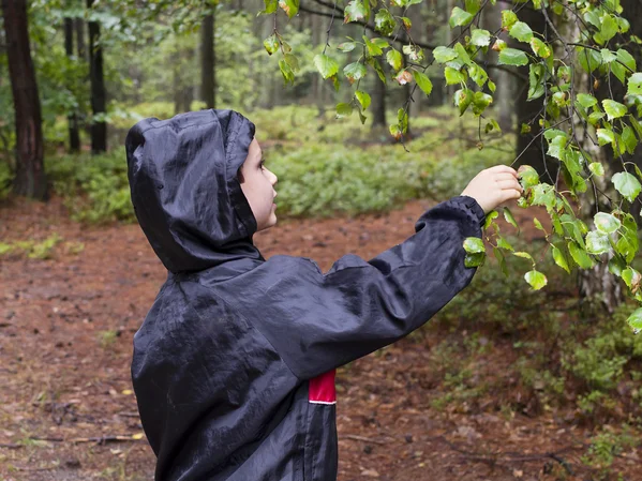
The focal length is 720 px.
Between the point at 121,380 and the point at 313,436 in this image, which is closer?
the point at 313,436

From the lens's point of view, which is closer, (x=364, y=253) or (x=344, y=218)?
(x=364, y=253)

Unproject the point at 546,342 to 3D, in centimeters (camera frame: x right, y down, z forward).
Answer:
(185, 84, 591)

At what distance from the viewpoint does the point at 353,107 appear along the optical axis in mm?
2254

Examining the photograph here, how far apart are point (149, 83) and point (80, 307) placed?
2285cm

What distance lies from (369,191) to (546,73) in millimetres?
10771

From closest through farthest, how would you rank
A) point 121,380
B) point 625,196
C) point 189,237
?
point 625,196 < point 189,237 < point 121,380

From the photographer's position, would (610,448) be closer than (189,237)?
No

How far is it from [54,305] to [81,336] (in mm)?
1134

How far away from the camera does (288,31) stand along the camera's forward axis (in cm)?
2499

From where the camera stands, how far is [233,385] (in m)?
2.04

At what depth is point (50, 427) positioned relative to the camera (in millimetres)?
5091

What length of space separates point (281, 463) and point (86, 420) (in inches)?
147

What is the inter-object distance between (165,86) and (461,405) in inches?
1185

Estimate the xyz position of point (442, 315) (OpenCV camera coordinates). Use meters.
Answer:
(1.15, 0.71, 6.85)

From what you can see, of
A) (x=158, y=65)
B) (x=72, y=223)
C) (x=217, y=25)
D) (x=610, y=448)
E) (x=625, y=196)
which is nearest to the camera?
(x=625, y=196)

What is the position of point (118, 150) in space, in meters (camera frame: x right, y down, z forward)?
(-4.38, -1.95, 15.57)

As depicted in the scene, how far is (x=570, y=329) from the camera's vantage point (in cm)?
586

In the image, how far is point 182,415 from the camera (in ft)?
7.06

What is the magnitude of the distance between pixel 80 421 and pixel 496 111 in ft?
74.7

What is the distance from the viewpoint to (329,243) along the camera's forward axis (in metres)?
10.4

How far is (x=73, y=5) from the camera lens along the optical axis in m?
12.3

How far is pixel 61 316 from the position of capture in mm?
7639
